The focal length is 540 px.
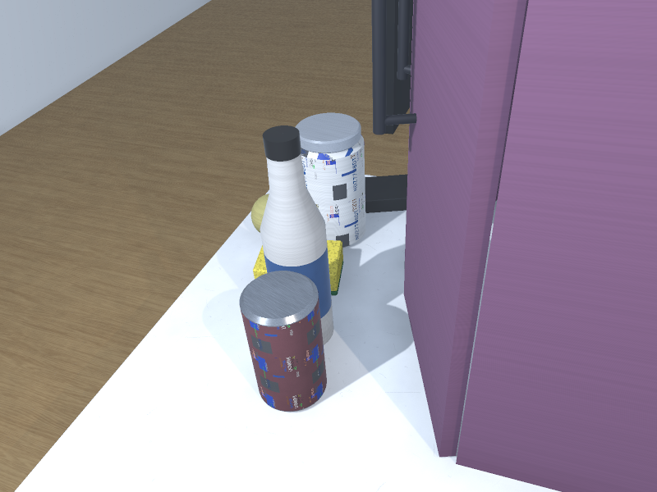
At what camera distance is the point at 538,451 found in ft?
1.338

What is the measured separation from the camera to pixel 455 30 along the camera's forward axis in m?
0.300

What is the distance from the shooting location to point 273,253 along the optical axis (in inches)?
19.10

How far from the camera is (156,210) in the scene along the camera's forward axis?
221.7cm

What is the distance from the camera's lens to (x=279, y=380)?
47.0 cm

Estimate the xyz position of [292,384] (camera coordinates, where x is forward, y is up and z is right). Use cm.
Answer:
(47.4, -12.2, -3.1)

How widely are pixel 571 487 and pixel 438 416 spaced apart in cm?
11.2

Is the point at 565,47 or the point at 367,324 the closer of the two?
the point at 565,47

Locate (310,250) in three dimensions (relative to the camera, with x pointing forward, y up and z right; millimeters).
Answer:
(482, -4, -16)

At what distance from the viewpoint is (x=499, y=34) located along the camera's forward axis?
0.790ft

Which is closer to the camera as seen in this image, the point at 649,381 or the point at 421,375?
the point at 649,381

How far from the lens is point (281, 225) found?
1.537ft

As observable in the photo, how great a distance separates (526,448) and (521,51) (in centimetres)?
30.0

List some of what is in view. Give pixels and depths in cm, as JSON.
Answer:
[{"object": "bottle", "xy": [294, 220], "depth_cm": 46.6}, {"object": "jar", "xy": [335, 173], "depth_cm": 61.3}, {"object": "can", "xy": [285, 339], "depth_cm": 43.7}]

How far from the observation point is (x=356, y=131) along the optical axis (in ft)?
1.996

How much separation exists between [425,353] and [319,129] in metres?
0.282

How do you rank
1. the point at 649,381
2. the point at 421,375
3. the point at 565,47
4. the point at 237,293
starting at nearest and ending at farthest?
the point at 565,47 < the point at 649,381 < the point at 421,375 < the point at 237,293

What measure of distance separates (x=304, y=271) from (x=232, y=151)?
218.1 cm
